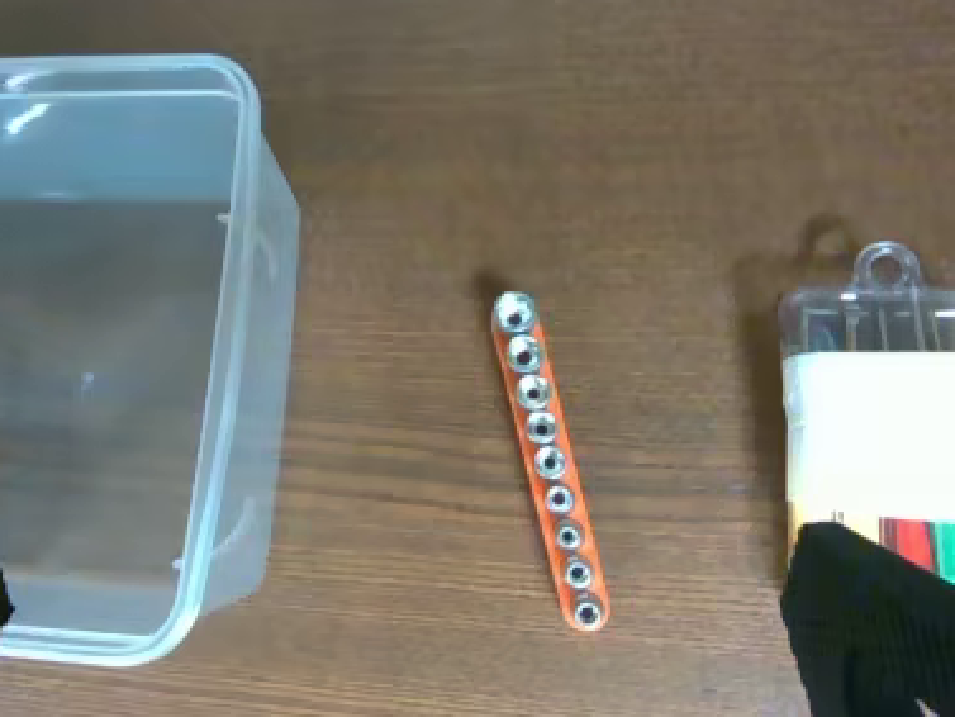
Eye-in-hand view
Would packing the orange strip away shrink the tally of items right of the gripper in the camera's view?
Answer: yes
Would you agree or disagree with calling it a mistake to say the orange strip is right of the gripper from the camera's view?
Answer: disagree
